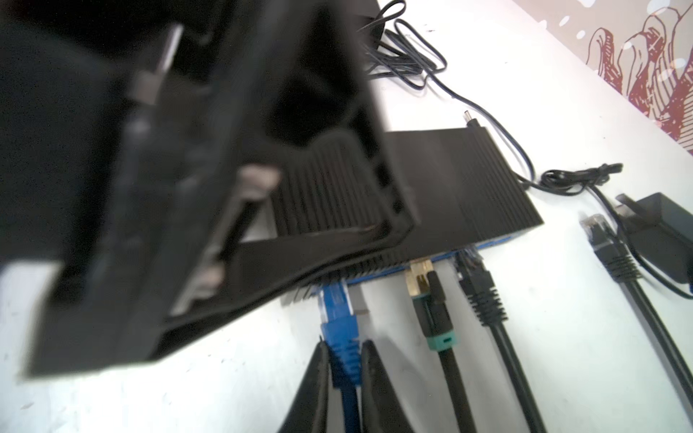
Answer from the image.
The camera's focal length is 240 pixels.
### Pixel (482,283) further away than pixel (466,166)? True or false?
false

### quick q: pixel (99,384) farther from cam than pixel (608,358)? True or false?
false

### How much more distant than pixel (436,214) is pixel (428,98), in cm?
8.8 centimeters

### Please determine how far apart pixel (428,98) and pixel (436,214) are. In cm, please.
13.0 centimeters

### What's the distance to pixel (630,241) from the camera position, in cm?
17.3 centimeters

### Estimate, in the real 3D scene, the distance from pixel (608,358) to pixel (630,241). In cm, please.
8.9 centimeters

